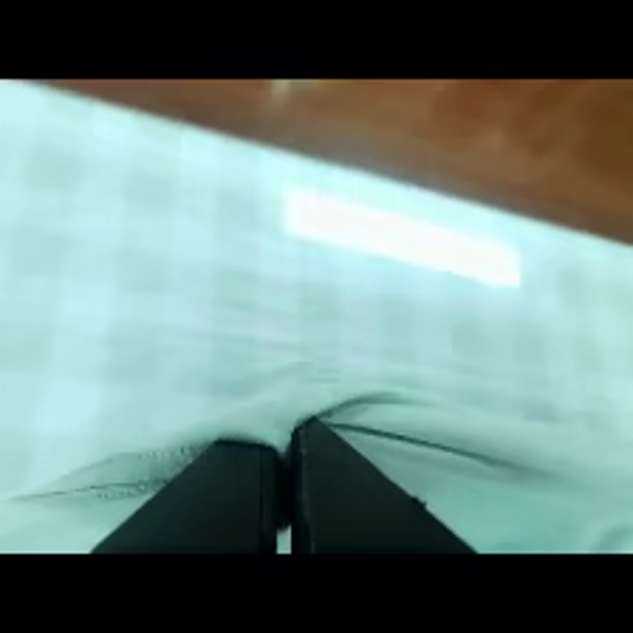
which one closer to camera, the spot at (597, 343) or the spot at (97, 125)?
spot at (97, 125)
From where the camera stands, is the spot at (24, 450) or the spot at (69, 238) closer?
spot at (24, 450)
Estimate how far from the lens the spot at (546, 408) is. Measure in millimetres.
637
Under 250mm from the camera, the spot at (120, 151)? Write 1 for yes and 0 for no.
0
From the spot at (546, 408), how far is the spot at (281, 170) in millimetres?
331
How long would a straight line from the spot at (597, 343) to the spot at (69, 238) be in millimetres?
525
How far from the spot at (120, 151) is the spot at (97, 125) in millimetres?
28
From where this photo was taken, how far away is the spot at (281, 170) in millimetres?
608
